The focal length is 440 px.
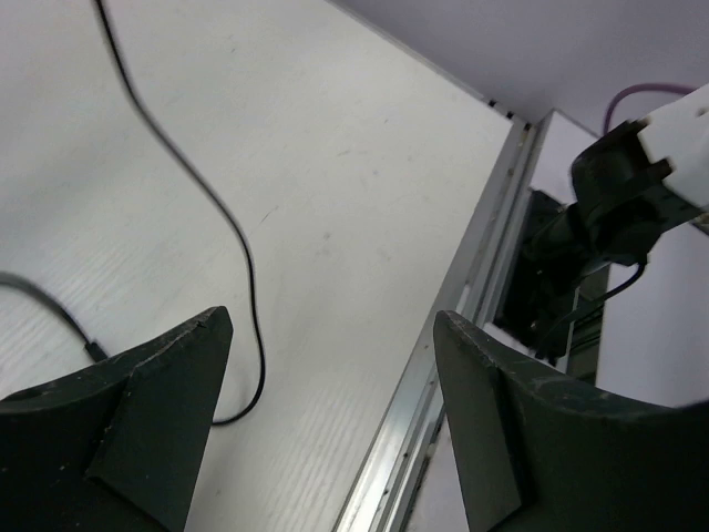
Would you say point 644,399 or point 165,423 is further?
point 644,399

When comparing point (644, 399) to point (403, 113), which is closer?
point (644, 399)

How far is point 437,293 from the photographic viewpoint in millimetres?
375

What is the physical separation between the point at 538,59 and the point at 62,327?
2.014ft

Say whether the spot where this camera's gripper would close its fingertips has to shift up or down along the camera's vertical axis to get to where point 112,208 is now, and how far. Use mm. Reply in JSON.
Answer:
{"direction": "up", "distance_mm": 61}

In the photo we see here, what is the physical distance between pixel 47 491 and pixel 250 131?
36.9 cm

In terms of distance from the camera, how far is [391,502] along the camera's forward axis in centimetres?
27.5

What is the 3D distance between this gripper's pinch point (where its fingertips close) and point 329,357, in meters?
0.17

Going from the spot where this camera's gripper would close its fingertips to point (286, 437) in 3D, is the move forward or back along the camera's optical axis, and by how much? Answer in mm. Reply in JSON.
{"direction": "forward", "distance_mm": 124}

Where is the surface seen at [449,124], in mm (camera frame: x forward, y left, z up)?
(509, -121, 171)

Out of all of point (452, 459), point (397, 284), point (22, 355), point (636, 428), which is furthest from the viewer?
point (397, 284)

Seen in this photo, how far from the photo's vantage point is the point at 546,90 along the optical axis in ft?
1.95

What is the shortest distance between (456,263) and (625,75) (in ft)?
1.23

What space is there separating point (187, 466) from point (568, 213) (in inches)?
14.68

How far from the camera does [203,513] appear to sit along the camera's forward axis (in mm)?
237

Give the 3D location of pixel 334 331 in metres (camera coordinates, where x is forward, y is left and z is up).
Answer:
(0.322, 0.009, -0.046)

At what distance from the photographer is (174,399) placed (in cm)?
10.6

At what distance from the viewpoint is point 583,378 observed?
1.279ft

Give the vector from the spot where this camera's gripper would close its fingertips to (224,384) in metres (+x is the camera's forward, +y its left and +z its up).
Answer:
(0.126, 0.072, -0.056)

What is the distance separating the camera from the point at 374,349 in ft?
1.07

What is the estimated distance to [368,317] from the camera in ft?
1.11

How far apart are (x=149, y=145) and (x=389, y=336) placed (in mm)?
244

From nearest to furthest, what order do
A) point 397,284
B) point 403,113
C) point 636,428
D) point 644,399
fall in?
point 636,428 < point 397,284 < point 644,399 < point 403,113

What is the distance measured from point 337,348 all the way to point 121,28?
1.180ft

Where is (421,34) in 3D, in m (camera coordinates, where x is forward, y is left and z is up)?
(0.607, -0.106, 0.331)

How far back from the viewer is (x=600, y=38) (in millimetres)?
528
